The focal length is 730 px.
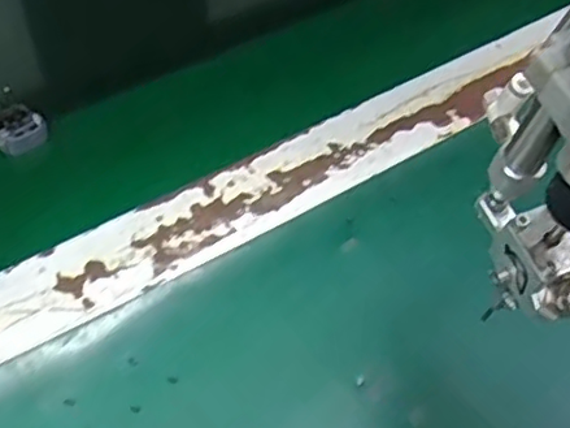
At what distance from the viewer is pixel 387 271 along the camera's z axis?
0.371 metres

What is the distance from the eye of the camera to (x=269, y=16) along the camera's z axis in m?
0.988

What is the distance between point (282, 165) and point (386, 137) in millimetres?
65

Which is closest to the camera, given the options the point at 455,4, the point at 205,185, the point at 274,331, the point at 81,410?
the point at 81,410

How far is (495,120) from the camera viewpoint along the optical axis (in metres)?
0.251

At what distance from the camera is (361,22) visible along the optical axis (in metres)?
0.565

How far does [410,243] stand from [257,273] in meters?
0.081

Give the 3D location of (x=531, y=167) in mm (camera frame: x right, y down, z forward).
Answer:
(79, -15, 233)

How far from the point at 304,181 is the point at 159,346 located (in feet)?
0.400

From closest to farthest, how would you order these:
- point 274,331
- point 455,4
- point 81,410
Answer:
point 81,410, point 274,331, point 455,4

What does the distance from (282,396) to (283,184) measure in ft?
0.389

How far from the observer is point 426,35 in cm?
55.1

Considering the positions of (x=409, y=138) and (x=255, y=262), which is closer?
(x=255, y=262)

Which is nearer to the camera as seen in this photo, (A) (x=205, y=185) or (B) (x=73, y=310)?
(B) (x=73, y=310)

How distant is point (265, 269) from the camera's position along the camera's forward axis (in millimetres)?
366

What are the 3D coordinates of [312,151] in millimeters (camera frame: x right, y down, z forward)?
(16, -35, 412)

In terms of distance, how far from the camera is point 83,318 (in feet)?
1.127

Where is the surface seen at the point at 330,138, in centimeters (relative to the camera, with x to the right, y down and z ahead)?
(2.6, -4.3, 41.9)

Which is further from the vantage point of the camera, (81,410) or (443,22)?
(443,22)

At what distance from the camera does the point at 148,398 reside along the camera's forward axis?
0.322 metres

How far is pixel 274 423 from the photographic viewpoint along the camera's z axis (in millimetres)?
323

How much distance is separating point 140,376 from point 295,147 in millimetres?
156

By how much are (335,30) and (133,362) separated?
34.2 cm
